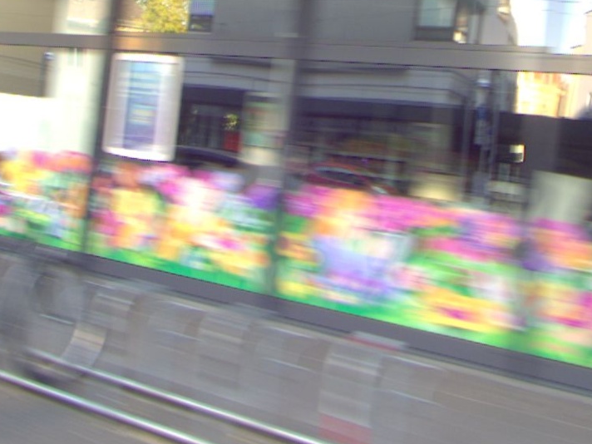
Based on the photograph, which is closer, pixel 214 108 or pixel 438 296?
pixel 438 296

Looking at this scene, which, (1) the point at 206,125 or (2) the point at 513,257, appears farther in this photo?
(1) the point at 206,125

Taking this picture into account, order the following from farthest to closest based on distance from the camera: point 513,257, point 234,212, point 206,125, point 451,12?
point 206,125, point 451,12, point 234,212, point 513,257

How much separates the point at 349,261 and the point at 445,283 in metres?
0.81

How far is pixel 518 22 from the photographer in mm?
7163

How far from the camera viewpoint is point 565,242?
5.83 metres

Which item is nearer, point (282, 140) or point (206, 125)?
point (282, 140)

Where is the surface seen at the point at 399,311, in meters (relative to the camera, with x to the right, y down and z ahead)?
(0.80, 0.66, 6.43)

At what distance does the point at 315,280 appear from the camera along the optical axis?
6776 millimetres

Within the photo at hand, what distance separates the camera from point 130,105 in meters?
7.80

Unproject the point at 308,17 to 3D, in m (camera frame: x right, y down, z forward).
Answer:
(0.10, -1.66, 6.81)

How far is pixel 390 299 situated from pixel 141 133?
2888 millimetres

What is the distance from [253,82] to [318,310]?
42.8 feet

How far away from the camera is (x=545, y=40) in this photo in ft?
19.1

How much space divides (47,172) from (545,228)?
16.3ft

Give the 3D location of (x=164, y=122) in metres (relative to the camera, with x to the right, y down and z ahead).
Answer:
(-1.24, -0.89, 7.58)

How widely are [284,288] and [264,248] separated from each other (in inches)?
14.6

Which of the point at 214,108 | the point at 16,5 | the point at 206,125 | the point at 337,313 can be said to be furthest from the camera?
the point at 214,108

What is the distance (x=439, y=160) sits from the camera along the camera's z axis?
388 inches

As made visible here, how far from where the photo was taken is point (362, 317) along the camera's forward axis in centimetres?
658

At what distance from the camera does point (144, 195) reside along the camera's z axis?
25.1 feet

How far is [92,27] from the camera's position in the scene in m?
8.08

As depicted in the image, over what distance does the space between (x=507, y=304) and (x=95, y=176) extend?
4.06 meters
